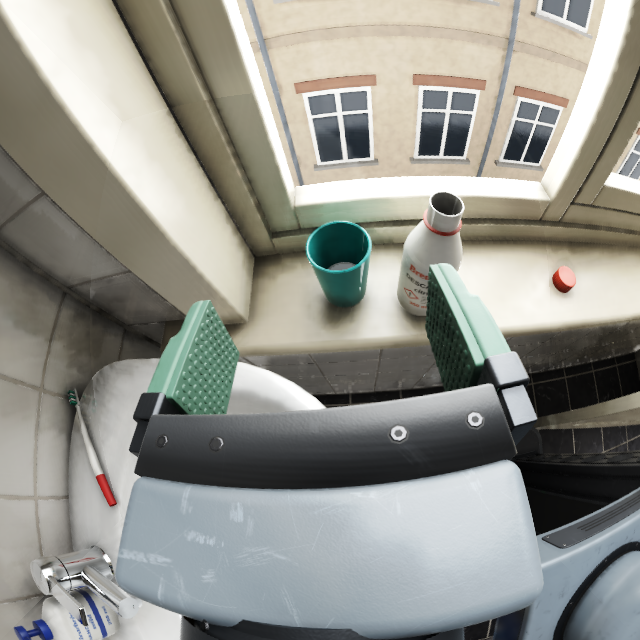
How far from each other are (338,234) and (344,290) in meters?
0.07

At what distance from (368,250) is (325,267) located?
0.09 m

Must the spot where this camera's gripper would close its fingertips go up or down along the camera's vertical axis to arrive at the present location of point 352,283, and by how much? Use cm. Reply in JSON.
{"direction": "up", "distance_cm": 4.0}

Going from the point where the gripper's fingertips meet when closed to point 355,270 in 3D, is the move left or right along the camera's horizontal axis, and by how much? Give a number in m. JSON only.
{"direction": "right", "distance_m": 0.037}

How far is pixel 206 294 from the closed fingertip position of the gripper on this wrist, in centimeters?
24.1

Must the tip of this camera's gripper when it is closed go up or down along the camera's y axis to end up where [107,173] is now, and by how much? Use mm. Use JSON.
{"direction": "up", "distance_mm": 102}

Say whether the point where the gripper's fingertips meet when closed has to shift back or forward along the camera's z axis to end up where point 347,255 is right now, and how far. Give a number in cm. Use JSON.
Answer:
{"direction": "forward", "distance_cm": 25.5}

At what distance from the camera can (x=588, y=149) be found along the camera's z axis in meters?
0.22

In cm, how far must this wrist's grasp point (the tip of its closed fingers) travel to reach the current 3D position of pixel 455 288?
5.9

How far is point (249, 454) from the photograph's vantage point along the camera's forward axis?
0.06 metres

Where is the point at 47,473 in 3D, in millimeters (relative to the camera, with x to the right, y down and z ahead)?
(-367, 207, 232)

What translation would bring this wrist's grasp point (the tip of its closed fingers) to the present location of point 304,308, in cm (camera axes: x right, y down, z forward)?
(-2.3, -1.4, 27.7)

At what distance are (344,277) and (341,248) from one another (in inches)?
2.98

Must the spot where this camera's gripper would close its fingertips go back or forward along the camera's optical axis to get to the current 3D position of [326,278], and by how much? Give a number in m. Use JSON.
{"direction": "forward", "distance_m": 0.194}

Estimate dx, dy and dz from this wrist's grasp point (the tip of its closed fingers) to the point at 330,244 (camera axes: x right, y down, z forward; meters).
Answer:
(0.012, -0.094, 0.233)

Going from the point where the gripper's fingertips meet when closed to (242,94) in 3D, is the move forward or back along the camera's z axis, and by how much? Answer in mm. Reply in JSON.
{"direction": "forward", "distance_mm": 85}

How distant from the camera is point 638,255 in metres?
0.34

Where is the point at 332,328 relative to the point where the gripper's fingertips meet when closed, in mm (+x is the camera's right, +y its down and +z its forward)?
(16, 14, 259)

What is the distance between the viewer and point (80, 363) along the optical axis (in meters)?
0.34

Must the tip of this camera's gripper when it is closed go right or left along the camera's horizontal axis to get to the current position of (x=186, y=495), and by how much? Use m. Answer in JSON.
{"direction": "left", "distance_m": 0.032}
